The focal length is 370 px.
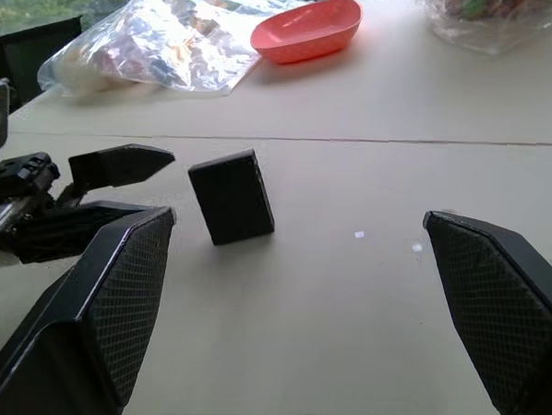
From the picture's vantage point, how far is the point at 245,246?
0.254 m

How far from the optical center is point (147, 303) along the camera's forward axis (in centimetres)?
7.8

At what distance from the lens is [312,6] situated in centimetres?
52.3

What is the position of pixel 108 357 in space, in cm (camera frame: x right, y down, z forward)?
(-2.9, 2.6, 6.2)

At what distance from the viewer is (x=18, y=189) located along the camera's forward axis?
199 millimetres

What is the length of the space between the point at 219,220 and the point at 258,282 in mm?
52

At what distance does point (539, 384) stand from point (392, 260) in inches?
5.96

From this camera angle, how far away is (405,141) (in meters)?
0.292

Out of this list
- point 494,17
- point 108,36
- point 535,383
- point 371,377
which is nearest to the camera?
point 535,383

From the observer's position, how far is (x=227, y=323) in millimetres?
212

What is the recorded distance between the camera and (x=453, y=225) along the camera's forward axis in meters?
0.089

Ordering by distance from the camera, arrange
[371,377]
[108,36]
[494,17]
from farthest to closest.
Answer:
[108,36], [494,17], [371,377]

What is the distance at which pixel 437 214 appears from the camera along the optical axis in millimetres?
100

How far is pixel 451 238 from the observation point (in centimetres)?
9.0

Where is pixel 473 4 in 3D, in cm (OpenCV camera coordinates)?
(20.5, -21.1, 38.1)

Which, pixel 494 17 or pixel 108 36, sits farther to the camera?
pixel 108 36

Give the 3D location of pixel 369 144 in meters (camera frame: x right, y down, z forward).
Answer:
(0.077, -0.052, 0.302)

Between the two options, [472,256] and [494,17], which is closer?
[472,256]

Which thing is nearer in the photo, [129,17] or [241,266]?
[241,266]

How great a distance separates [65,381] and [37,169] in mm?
194

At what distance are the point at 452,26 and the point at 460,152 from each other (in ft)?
0.750

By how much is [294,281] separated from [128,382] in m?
0.158

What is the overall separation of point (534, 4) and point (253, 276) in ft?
1.243
